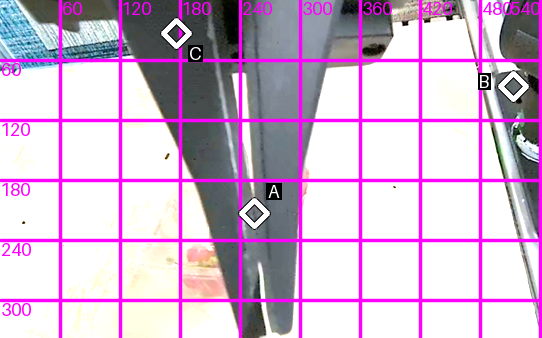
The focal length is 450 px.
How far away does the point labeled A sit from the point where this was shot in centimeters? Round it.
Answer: 10
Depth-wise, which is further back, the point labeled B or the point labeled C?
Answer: point labeled B
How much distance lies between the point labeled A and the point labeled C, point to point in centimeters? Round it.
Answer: 4
